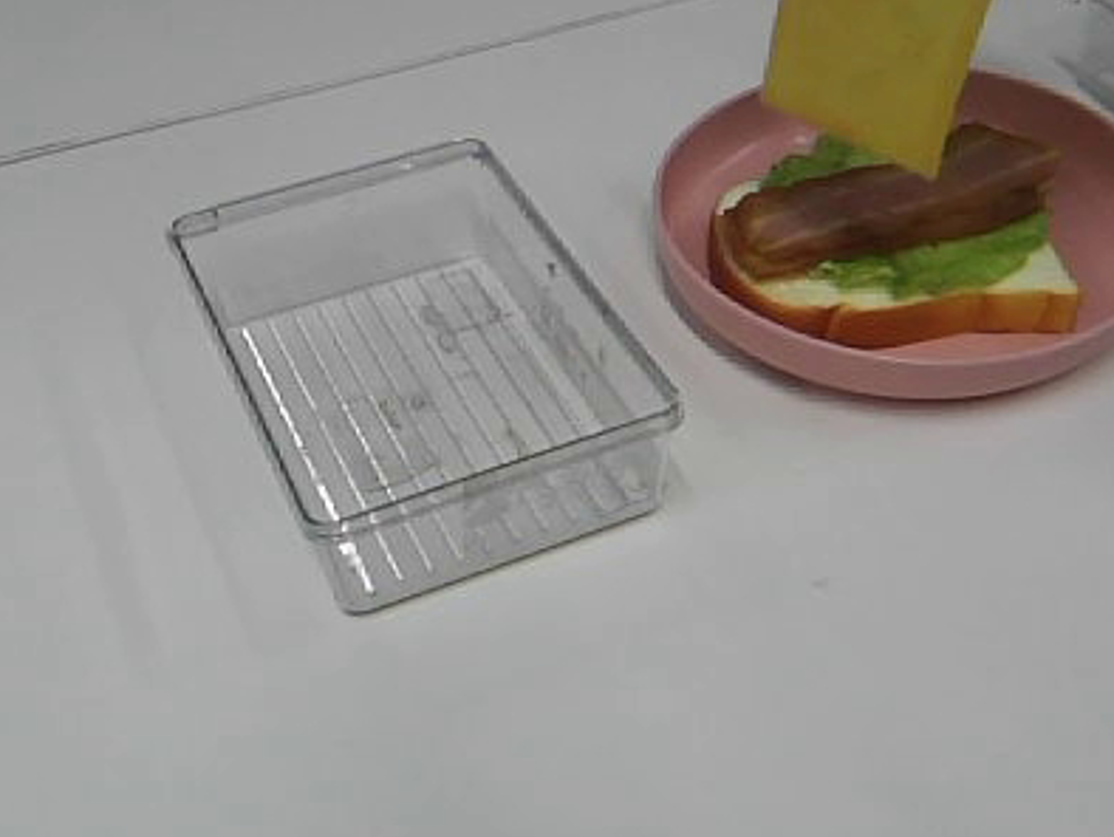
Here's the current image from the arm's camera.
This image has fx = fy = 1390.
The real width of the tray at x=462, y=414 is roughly 13.6 cm.
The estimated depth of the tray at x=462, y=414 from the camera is 53.7 cm.
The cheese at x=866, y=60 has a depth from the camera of 50.1 cm.
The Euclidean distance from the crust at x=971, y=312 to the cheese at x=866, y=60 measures 10.3 cm.
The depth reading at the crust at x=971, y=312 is 54.1 cm.
